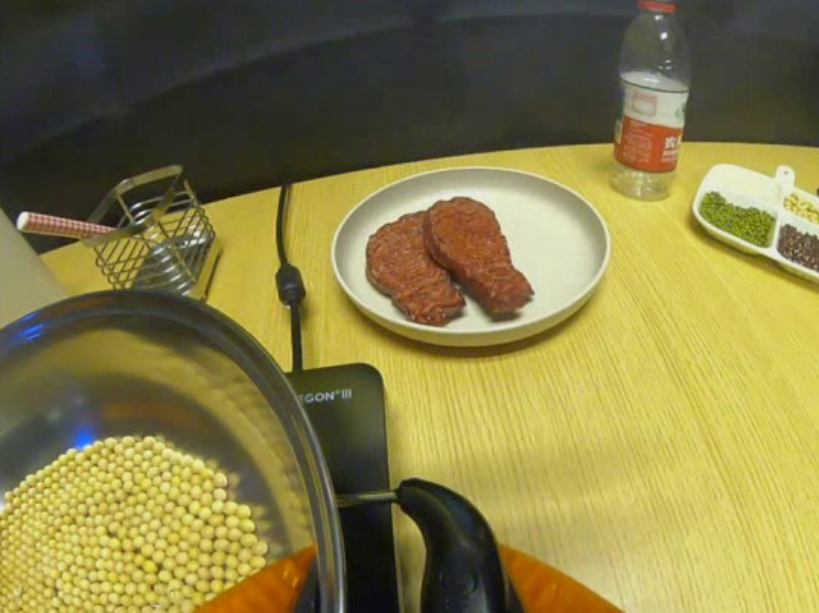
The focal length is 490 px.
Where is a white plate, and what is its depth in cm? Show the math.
Location: (551, 224)
Edges: (332, 257), (608, 257)
Apparent span = 608 - 332 = 276 px
True span ≈ 20.7 cm
Distance = focal length · true span / apparent span = 490 · 20.7 / 276 = 36.8 cm
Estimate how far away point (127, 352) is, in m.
0.21
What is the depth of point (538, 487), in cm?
24.7
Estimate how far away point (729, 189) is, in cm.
36.4
